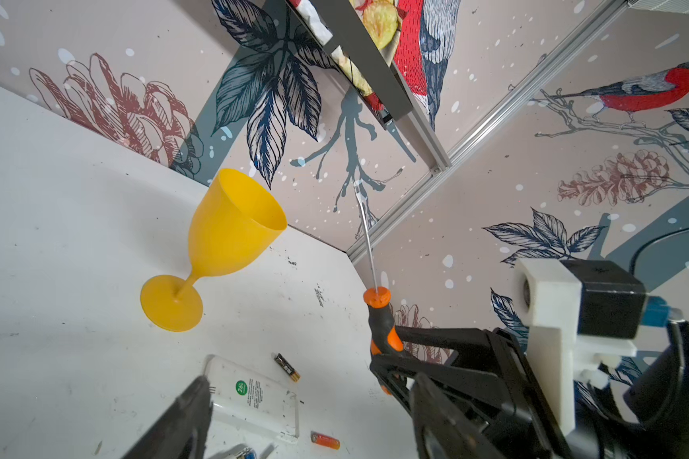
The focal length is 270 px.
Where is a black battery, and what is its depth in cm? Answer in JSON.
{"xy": [287, 367], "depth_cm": 37.7}
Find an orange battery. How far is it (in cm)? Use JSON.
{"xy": [325, 440], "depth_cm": 33.9}
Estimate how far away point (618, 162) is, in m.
0.587
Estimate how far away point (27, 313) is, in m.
0.222
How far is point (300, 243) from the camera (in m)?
0.713
